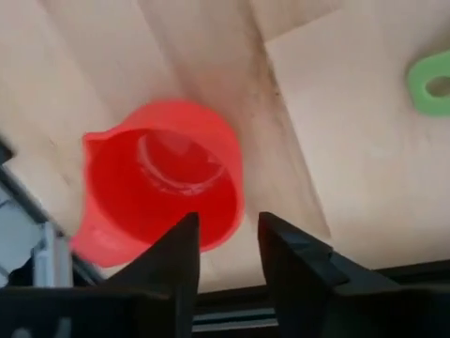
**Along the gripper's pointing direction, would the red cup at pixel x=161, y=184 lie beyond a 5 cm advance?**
Yes

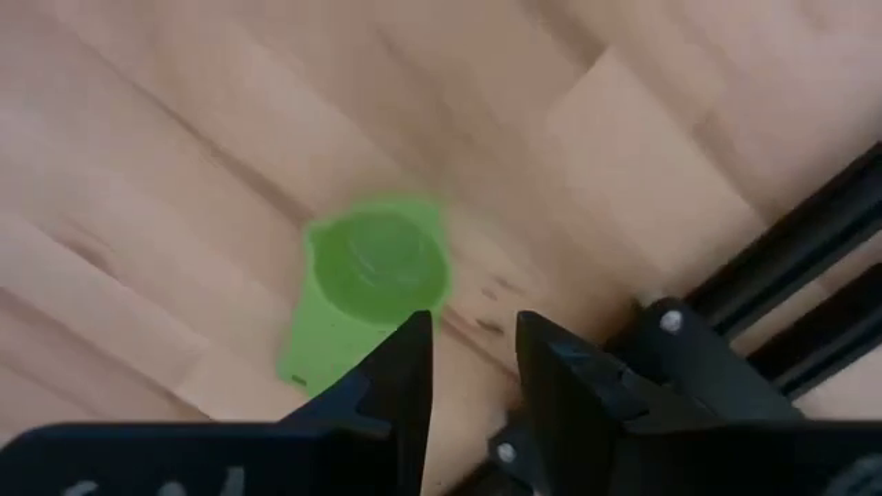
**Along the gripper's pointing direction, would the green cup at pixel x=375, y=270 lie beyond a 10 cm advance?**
No

